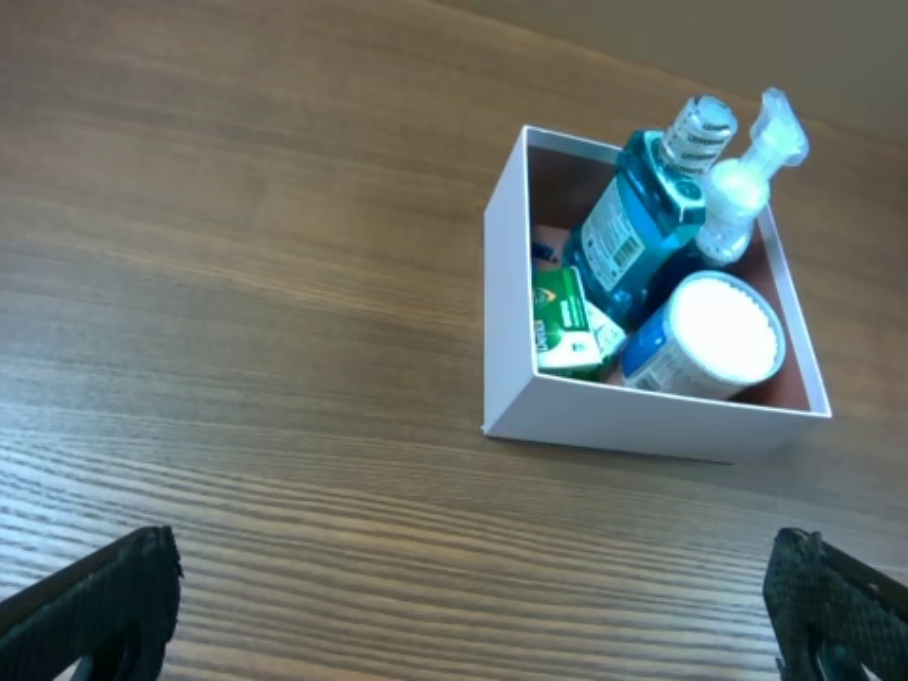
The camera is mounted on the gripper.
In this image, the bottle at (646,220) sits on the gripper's right.
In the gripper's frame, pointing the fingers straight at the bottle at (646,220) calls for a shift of 10 centimetres to the right and 3 centimetres down.
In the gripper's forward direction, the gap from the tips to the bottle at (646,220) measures 30 centimetres.
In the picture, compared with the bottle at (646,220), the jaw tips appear lower.
